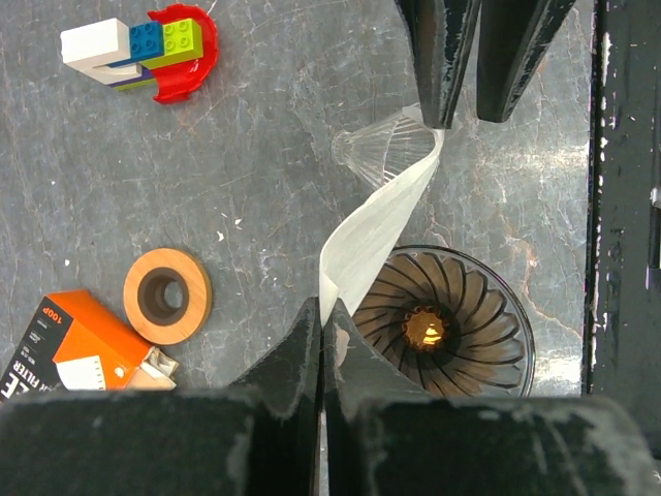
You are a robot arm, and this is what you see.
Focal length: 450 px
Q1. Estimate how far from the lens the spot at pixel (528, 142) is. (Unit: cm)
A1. Approximately 40.0 centimeters.

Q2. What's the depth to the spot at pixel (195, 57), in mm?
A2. It's 449 millimeters away.

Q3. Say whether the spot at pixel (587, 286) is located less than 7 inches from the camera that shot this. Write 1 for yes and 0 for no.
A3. 0

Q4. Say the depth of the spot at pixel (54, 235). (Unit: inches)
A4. 20.8 inches, roughly.

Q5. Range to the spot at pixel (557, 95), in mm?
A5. Maybe 394 millimeters.

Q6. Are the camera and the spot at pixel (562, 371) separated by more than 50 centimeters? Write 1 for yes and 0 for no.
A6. 0

